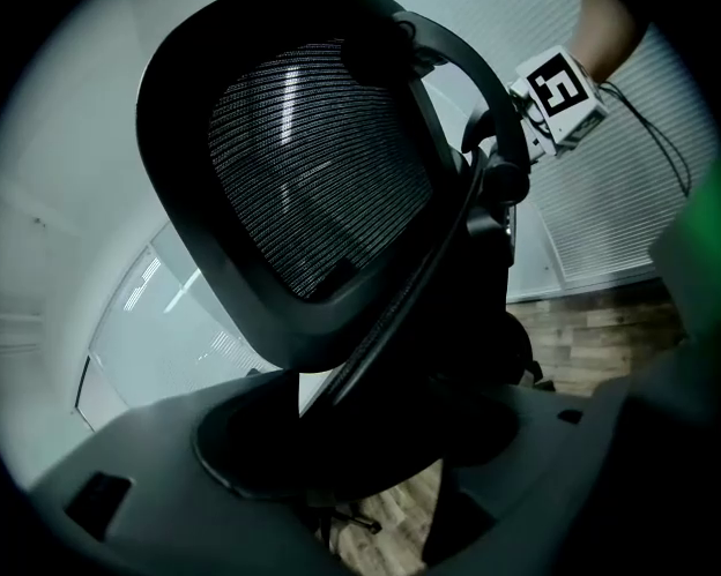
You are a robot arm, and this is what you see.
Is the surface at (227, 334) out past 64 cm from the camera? Yes
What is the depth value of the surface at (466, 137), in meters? I'd estimate 0.186 m.
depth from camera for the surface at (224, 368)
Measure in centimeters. Roughly 103.3 cm from the viewpoint.
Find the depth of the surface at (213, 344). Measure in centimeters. 103.1 cm or so.
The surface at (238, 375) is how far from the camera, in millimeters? Approximately 1062 mm.
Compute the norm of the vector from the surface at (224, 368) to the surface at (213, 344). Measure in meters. Roughly 0.199 m in a straight line.
